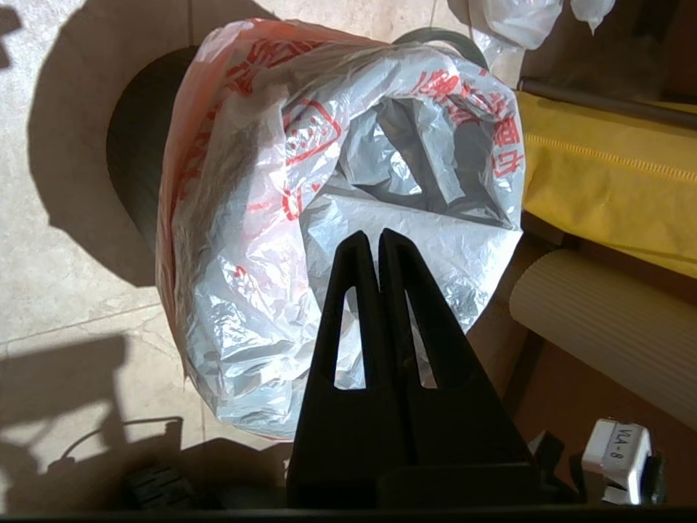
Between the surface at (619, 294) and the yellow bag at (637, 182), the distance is 23 cm.
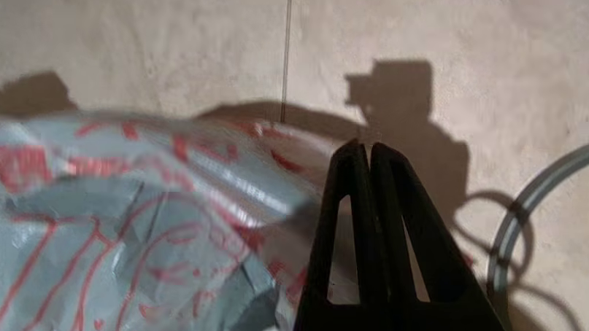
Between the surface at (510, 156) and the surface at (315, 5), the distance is 21 cm.
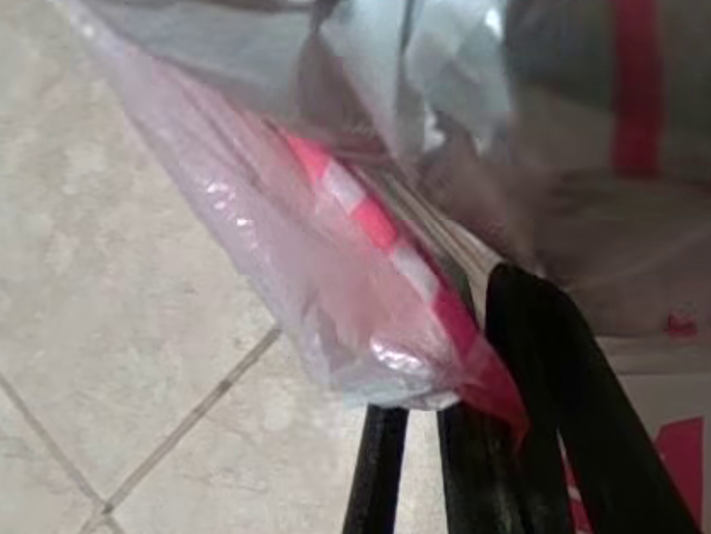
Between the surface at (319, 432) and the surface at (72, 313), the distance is 9 cm.
